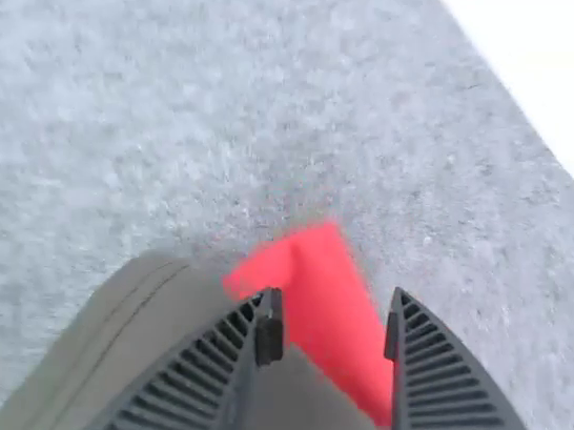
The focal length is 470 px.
Please determine how far apart the white floor @ [559, 87] and the red shirt @ [328, 287] are.
A. 11 inches B. 2 inches C. 23 inches D. 5 inches
-> A. 11 inches
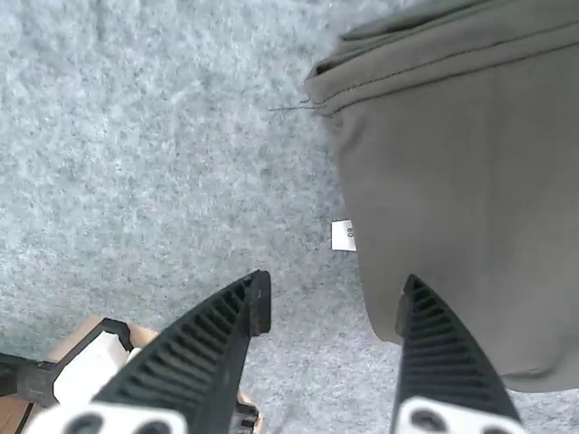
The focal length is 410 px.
Please determine how far apart the small white tag @ [343, 235] and pixel [84, 127] are.
A. 22 inches B. 14 inches C. 5 inches D. 9 inches
-> C. 5 inches
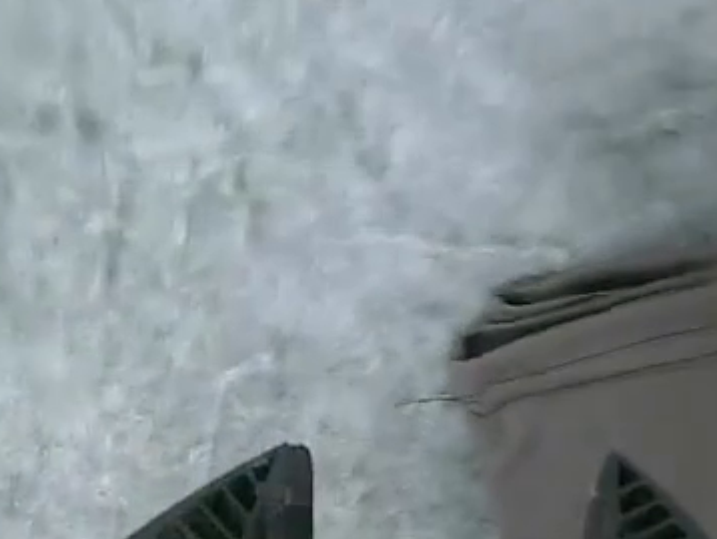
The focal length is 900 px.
Please determine how far apart pixel [93, 33] and pixel [459, 111] are.
A. 4 inches B. 6 inches
-> A. 4 inches
